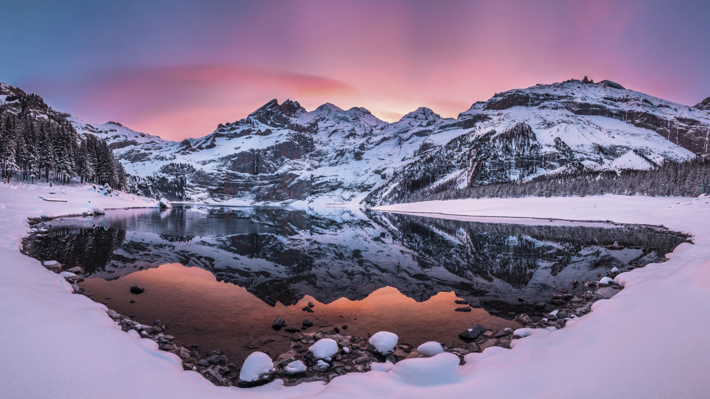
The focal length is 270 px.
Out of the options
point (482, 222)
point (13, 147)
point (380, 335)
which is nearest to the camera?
point (380, 335)

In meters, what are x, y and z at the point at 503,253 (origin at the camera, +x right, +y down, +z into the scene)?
(10.83, 3.90, 19.72)

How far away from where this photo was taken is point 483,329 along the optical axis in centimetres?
785

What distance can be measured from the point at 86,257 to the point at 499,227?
1571 inches

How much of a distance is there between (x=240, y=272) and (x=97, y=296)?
19.2ft

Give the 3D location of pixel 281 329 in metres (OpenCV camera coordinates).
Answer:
(-2.19, 3.90, 8.13)

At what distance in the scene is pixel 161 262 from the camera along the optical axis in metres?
15.5

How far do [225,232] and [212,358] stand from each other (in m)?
27.5

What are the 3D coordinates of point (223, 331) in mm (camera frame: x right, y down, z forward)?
(-3836, 3849, 7879)

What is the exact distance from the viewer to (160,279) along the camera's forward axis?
1242cm

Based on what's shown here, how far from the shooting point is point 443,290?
12.1m

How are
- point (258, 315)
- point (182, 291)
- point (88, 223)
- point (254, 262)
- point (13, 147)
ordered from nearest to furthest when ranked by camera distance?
point (258, 315), point (182, 291), point (254, 262), point (88, 223), point (13, 147)

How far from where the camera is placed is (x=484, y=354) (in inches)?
236

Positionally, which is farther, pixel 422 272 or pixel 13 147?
pixel 13 147

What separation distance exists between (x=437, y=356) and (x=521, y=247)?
2002 cm

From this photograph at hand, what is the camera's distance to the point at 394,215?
77688mm

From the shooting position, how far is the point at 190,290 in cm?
1119

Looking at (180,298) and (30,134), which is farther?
(30,134)

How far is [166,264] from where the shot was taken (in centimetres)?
1517

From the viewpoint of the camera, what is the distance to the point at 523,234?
29266 millimetres

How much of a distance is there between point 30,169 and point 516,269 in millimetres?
96403

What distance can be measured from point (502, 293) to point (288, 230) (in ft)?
98.4

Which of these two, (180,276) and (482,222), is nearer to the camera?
(180,276)
